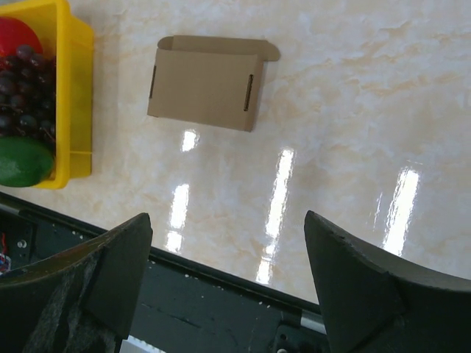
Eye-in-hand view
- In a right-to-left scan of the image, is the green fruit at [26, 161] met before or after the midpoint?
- after
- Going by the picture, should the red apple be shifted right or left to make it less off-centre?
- right
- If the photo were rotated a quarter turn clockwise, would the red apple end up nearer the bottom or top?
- top
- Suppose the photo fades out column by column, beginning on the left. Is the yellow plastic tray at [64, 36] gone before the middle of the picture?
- yes
